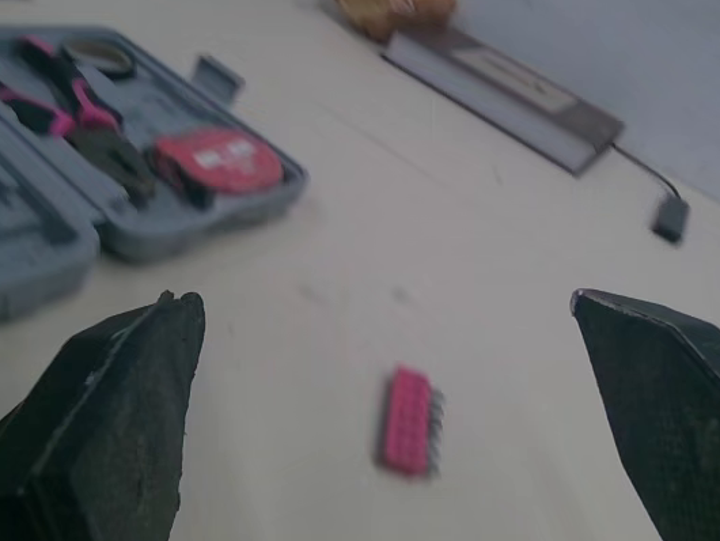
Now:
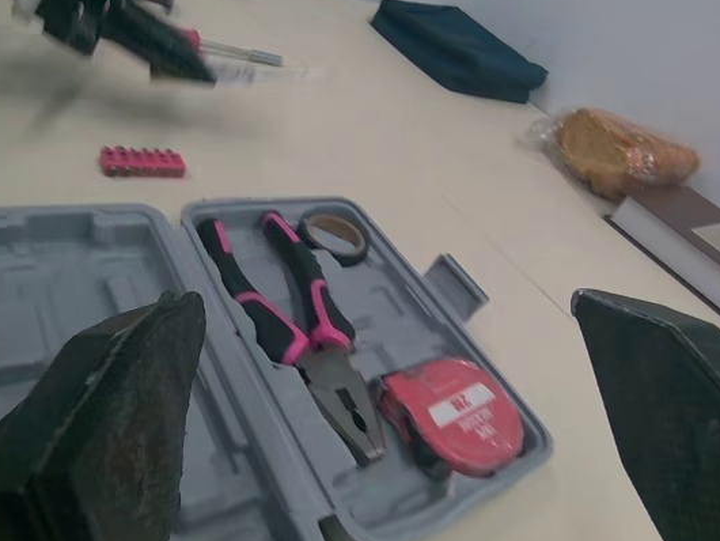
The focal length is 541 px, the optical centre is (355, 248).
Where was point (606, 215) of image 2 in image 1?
[380, 53]
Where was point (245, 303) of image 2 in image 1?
[4, 99]
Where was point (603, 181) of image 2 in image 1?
[375, 24]
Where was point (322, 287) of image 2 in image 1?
[84, 85]
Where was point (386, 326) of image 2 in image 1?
[156, 116]
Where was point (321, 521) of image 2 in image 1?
[95, 224]
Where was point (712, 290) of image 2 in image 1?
[469, 97]
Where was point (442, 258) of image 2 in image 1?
[201, 58]
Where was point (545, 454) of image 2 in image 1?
[303, 181]
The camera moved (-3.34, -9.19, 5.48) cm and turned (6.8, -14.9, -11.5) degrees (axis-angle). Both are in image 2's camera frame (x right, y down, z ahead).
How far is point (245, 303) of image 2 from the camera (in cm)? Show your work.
Same point in image 1: (4, 99)
Lens distortion: small
With the camera's turn undone = (4, 99) rotated by (-6.8, 14.9, 11.5) degrees = (209, 134)
Shift in y = 134 − 303 = -169 px
Pixels from centre = 134 − 248 = -114 px
Depth = (focal length × move down − pixels from centre × move ahead) ÷ shift = (541 × (-9.19) − (-114) × 5.48) ÷ (-169) = (-4971.79 − (-624.72)) ÷ (-169) = -4347.07 ÷ (-169) = 25.7 cm
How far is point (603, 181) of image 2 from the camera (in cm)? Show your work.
Same point in image 1: (375, 24)
Lens distortion: small
With the camera's turn undone = (375, 24) rotated by (-6.8, 14.9, 11.5) degrees = (555, 109)
Shift in y = 109 − 181 = -72 px
Pixels from centre = 109 − 248 = -139 px
Depth = (focal length × move down − pixels from centre × move ahead) ÷ shift = (541 × (-9.19) − (-139) × 5.48) ÷ (-72) = (-4971.79 − (-761.72)) ÷ (-72) = -4210.07 ÷ (-72) = 58.5 cm
